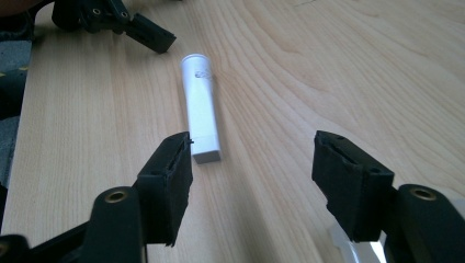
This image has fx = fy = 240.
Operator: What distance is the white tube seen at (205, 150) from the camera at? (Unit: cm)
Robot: It's roughly 15.5 cm from the lens.
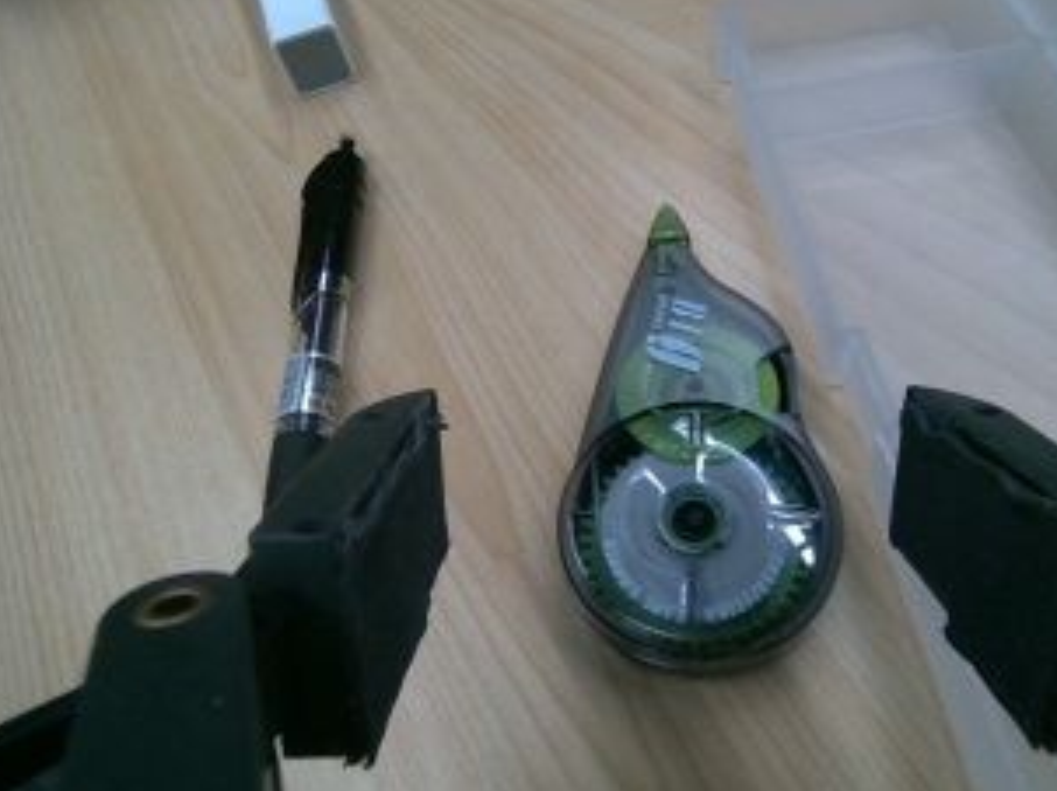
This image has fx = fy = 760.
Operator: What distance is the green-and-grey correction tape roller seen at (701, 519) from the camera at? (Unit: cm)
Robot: It's roughly 13.2 cm from the lens.
